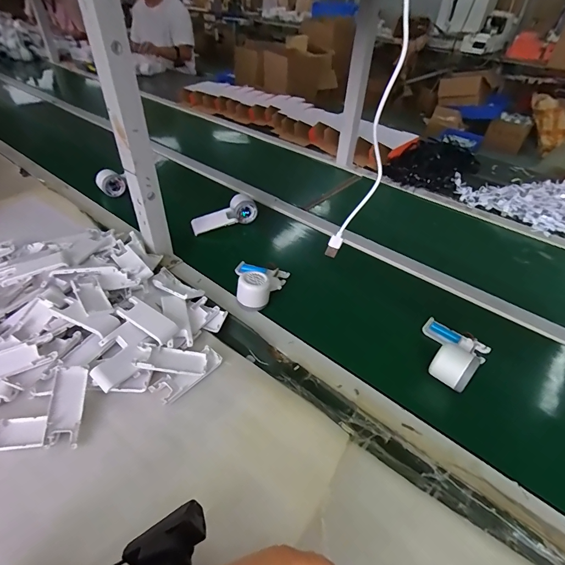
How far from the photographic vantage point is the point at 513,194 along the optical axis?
92.7 centimetres

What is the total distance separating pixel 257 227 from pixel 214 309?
353 mm

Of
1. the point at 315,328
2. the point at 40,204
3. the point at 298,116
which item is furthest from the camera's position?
the point at 298,116

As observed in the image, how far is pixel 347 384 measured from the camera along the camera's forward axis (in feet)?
1.724

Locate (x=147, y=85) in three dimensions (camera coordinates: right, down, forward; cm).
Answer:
(-79.1, -115.1, 205.2)

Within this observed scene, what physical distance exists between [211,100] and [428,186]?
3.368 feet

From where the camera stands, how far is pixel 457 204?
0.989 meters

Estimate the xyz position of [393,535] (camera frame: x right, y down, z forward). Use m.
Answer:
(0.123, 0.279, 0.388)

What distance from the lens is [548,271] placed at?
77.0 centimetres

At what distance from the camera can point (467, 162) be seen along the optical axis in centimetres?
118.0

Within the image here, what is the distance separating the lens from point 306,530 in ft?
1.268

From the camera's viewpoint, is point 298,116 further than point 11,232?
Yes

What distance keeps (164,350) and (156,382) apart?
0.153 feet

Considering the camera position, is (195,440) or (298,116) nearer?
(195,440)

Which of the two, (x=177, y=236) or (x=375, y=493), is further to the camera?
(x=177, y=236)

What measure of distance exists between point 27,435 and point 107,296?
9.13 inches

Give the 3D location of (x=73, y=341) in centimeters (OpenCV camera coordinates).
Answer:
(-30.9, 8.7, 52.0)

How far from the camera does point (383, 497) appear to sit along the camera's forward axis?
0.410 meters

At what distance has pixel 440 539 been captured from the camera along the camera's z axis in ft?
1.249

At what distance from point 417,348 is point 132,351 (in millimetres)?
441

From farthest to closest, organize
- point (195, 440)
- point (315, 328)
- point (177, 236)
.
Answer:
point (177, 236)
point (315, 328)
point (195, 440)

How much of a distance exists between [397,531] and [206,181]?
702 mm

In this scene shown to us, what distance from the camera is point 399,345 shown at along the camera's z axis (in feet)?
1.887
